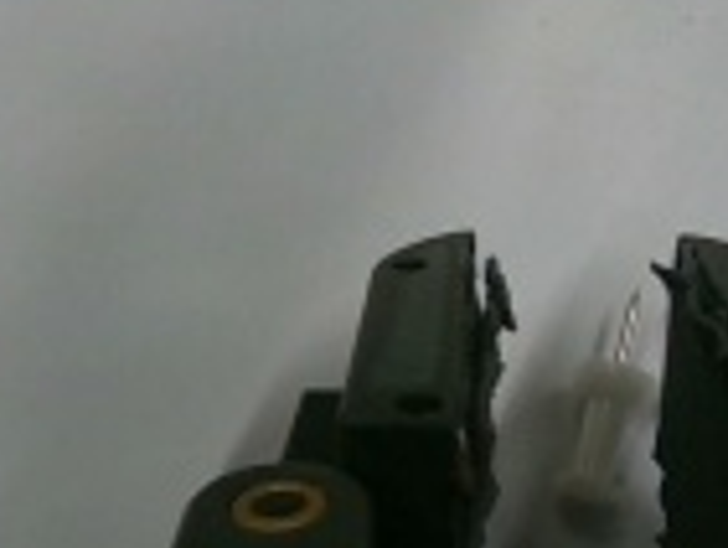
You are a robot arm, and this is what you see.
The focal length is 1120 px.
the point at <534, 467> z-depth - 11.4cm
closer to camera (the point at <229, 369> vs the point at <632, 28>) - The point at <229, 369>
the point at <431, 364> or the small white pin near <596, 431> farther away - The small white pin near <596, 431>
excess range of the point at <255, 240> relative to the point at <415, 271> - 3.1cm
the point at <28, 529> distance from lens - 11.1cm
